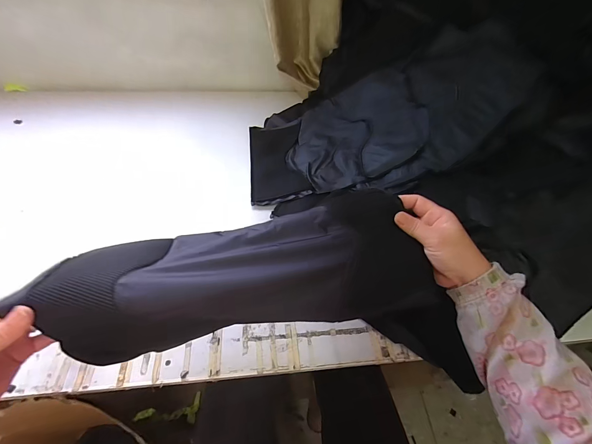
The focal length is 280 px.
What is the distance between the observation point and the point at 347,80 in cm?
74.6

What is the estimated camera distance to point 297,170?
716 millimetres

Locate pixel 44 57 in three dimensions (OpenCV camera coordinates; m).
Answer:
(-0.761, -0.497, 0.861)

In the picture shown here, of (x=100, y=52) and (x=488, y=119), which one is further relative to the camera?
(x=100, y=52)

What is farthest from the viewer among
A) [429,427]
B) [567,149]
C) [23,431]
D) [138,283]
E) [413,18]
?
[429,427]

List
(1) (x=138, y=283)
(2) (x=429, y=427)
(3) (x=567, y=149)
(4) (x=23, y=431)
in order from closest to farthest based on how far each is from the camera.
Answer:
(1) (x=138, y=283), (3) (x=567, y=149), (4) (x=23, y=431), (2) (x=429, y=427)

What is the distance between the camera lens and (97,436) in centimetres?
88.3

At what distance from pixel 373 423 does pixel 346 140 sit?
0.59 m

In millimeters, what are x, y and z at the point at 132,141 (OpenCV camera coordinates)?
(-505, -250, 880)

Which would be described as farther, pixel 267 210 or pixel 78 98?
pixel 78 98

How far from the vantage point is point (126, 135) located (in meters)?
0.89

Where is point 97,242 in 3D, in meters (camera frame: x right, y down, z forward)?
(-0.448, 0.047, 0.640)

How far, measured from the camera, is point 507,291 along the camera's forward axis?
11.92 inches

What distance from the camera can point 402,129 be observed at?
0.62 meters

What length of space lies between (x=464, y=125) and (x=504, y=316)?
0.42 meters

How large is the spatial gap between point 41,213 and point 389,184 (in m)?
0.79

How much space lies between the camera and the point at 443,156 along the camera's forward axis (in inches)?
23.04

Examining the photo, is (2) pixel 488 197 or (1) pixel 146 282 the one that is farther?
(2) pixel 488 197

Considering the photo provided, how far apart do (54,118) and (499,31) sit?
117.8 centimetres

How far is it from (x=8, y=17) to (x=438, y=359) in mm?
1341

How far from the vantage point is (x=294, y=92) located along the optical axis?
0.92 metres

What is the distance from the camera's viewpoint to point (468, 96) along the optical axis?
1.905 ft

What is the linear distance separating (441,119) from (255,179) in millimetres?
442
